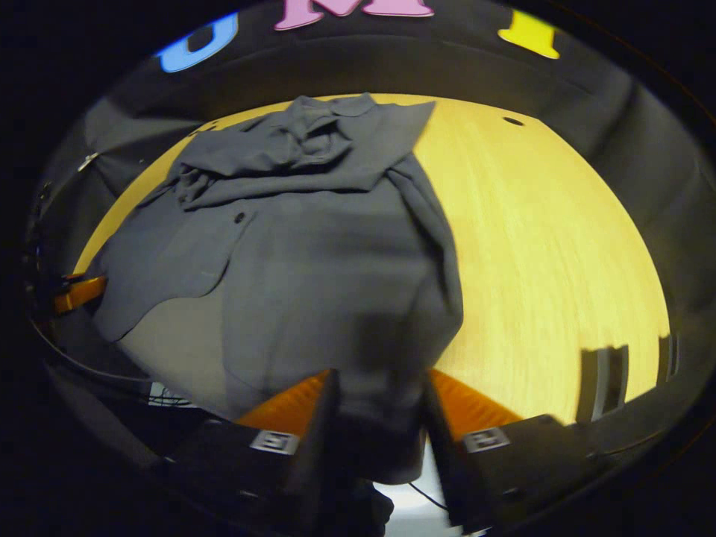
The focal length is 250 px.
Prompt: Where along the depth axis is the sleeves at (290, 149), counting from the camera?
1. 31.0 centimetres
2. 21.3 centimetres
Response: 2

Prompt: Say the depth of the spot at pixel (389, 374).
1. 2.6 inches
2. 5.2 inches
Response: 2

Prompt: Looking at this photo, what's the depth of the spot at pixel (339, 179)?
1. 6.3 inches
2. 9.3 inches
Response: 2

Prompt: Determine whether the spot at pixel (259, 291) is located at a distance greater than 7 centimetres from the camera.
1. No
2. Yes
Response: 2

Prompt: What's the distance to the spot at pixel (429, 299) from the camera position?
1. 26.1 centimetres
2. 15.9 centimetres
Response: 2

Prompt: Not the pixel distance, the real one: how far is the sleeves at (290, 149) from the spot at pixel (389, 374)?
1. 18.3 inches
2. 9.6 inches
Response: 2

